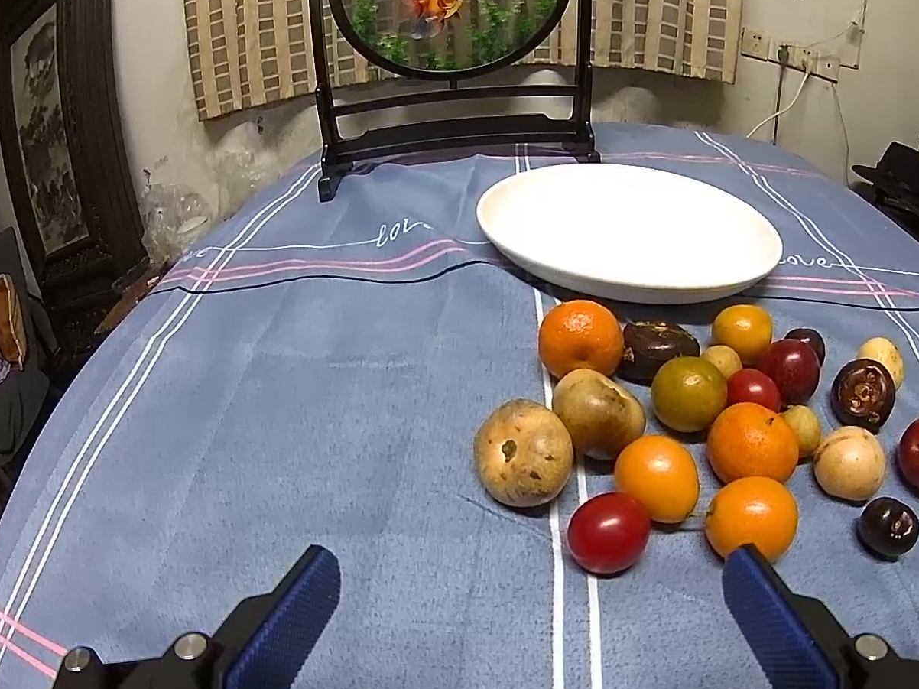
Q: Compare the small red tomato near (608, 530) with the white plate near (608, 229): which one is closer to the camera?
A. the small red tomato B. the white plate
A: A
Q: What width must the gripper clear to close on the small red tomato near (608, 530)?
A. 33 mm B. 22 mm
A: A
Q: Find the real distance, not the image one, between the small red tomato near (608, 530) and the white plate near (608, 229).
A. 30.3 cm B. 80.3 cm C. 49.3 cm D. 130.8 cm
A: A
